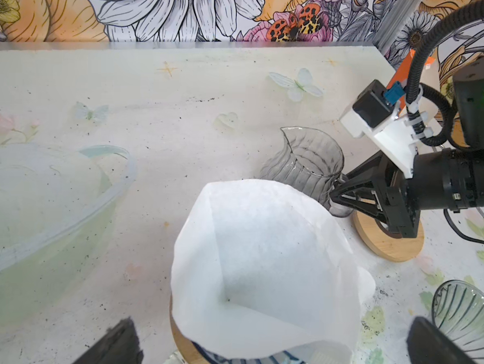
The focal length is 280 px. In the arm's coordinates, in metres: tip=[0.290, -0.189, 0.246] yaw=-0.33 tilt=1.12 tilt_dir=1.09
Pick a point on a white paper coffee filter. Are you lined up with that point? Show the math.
White paper coffee filter: at (265, 265)
Going straight down, the gripper lands at: (249, 350)
Gap right in the image ≈ 0.023 m
Gap up in the image ≈ 0.056 m
Image right, in the arm's axes = (cos(yaw), sin(yaw)) = (cos(-0.33), sin(-0.33)) = (0.946, -0.324)
Image up, in the arm's axes = (-sin(yaw), cos(yaw)) = (0.324, 0.946)
Move = gap right * image right + gap up * image up = 0.023 * (0.946, -0.324) + 0.056 * (0.324, 0.946) = (0.040, 0.046) m
Goal = tip + move = (0.290, -0.189) + (0.040, 0.046) = (0.330, -0.143) m
Distance to move = sqrt(0.040^2 + 0.046^2) = 0.061 m
Lined up (within 0.02 m)? 0.061 >= 0.02, so no
